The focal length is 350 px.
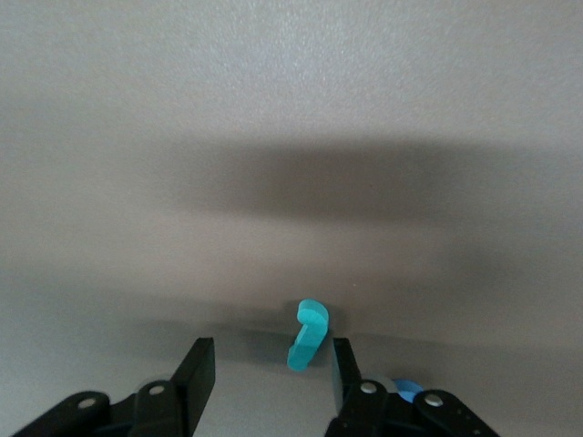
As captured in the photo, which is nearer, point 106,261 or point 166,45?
point 166,45

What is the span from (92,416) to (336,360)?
3.26 inches

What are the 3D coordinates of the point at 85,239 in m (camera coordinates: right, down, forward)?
(-0.094, 0.008, 0.158)

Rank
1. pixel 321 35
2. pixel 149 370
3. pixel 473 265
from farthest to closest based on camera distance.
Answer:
pixel 149 370 > pixel 473 265 > pixel 321 35

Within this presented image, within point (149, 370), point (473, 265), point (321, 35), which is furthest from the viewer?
point (149, 370)

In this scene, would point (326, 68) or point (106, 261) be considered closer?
point (326, 68)

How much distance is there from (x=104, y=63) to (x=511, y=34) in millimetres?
148

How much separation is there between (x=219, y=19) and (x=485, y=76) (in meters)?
0.097

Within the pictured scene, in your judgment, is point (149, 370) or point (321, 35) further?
point (149, 370)

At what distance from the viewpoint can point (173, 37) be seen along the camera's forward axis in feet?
0.425

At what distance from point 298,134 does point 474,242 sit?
0.083 m

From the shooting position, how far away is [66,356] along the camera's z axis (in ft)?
0.589

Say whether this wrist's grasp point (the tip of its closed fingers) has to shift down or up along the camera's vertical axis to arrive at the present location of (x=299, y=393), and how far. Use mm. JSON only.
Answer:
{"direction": "down", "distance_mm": 22}

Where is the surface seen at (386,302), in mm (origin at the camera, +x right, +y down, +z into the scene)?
(40, 35, 154)

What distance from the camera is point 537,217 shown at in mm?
137

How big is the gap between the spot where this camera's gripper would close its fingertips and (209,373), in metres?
0.029

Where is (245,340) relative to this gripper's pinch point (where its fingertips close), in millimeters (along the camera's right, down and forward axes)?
(-13, -7, 2)

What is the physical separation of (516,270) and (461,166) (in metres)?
0.051

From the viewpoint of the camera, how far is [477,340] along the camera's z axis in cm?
15.6

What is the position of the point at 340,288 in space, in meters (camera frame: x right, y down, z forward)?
(0.020, 0.029, 0.154)

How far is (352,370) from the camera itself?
12.8 centimetres

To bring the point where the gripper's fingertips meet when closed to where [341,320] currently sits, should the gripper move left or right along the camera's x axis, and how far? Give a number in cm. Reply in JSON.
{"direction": "right", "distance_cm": 3.1}

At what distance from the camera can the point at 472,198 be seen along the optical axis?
137mm

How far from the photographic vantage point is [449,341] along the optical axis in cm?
15.7

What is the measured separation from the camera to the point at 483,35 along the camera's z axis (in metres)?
0.120

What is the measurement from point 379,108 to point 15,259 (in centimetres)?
17.7

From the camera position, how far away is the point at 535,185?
0.133 m
